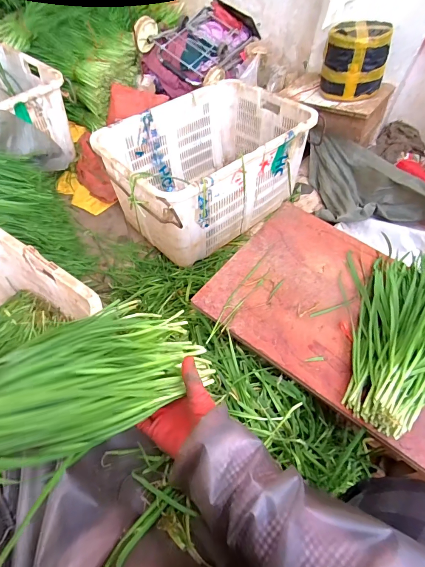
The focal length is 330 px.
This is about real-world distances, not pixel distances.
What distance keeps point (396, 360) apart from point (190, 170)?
1220mm

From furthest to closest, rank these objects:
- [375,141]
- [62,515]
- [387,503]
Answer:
[375,141] > [387,503] > [62,515]

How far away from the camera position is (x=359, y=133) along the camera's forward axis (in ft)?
4.490

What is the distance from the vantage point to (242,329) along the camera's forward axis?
0.624 metres

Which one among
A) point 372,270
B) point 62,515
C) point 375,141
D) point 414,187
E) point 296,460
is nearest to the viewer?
point 62,515

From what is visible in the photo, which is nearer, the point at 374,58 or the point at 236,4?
the point at 374,58

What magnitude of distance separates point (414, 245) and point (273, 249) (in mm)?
766

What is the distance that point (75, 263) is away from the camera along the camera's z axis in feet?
3.731

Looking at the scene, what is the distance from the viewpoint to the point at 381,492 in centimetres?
42.6

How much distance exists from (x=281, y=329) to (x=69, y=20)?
191.5cm

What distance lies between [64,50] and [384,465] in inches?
79.33

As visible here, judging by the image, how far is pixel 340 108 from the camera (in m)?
1.343

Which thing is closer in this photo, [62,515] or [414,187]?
[62,515]

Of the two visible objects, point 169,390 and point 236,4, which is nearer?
point 169,390

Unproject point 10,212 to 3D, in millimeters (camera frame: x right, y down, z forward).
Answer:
(-586, -205, 957)

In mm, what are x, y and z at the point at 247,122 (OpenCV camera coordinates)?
(155, -715, 1465)

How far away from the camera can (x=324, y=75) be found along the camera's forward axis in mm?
1381

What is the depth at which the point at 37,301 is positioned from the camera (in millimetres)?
949

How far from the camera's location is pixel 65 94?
4.447ft

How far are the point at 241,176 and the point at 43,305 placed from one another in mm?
699

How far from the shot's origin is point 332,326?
641 millimetres

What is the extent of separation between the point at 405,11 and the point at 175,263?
4.404 ft

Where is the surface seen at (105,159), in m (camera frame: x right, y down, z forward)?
(-0.336, -0.390, 1.034)
